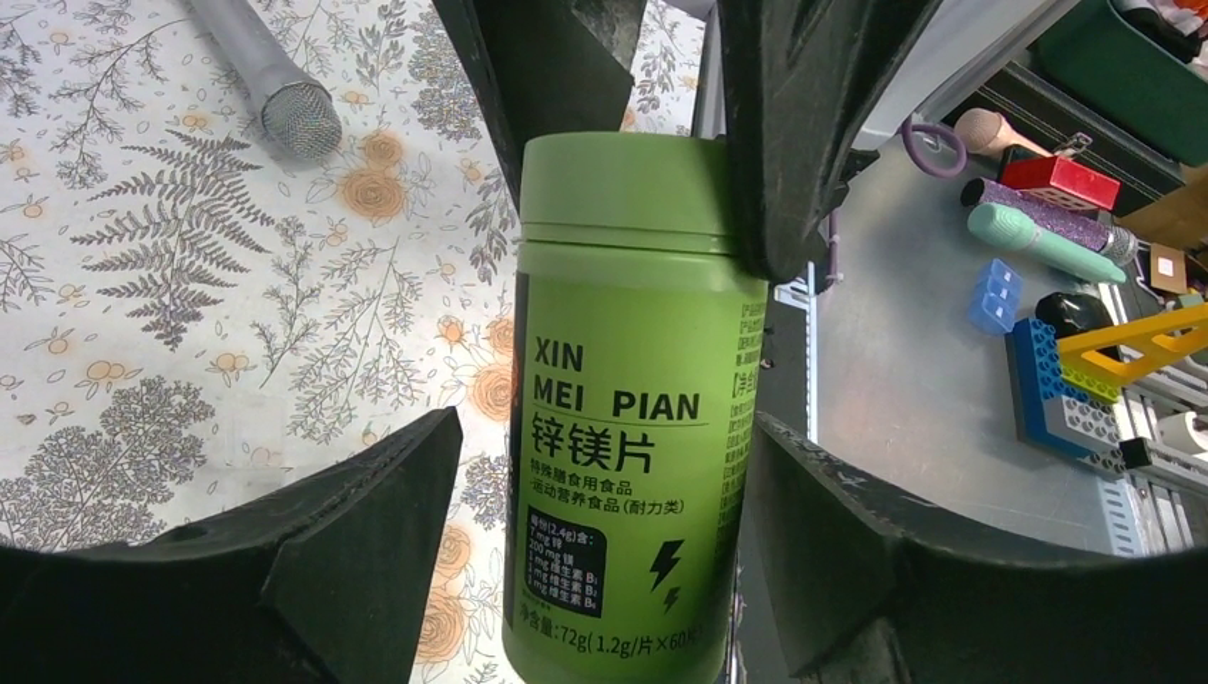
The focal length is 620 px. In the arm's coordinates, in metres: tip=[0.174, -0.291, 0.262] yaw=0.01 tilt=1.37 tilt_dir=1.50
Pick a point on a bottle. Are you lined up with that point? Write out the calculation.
Bottle: at (640, 298)
Spot straight below the gripper: (597, 425)
Error right in the image ≈ -0.012 m (measured in the arm's xy plane; from this camera angle, the point appears right of the landing spot)
Error up in the image ≈ 0.001 m
Image right, in the arm's axes = (cos(yaw), sin(yaw)) = (cos(0.01), sin(0.01)) = (1.000, 0.010)
Image up, in the arm's axes = (-sin(yaw), cos(yaw)) = (-0.010, 1.000)
Move = error right × image right + error up × image up = -0.012 × (1.000, 0.010) + 0.001 × (-0.010, 1.000) = (-0.012, 0.001) m
New position = tip + move = (0.174, -0.291) + (-0.012, 0.001) = (0.162, -0.290) m
Distance to move = √((-0.012)² + 0.001²) = 0.012 m
Lined up (within 0.02 m)? 0.012 < 0.02, so yes
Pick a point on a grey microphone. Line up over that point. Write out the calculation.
Grey microphone: at (291, 99)
Spot straight below the gripper: (597, 425)
Error right in the image ≈ -0.142 m
Error up in the image ≈ 0.273 m
Image right, in the arm's axes = (cos(yaw), sin(yaw)) = (cos(0.01), sin(0.01)) = (1.000, 0.010)
Image up, in the arm's axes = (-sin(yaw), cos(yaw)) = (-0.010, 1.000)
Move = error right × image right + error up × image up = -0.142 × (1.000, 0.010) + 0.273 × (-0.010, 1.000) = (-0.145, 0.272) m
New position = tip + move = (0.174, -0.291) + (-0.145, 0.272) = (0.029, -0.019) m
Distance to move = √((-0.145)² + 0.272²) = 0.308 m
Lined up already (within 0.02 m)? 0.308 ≥ 0.02, so no
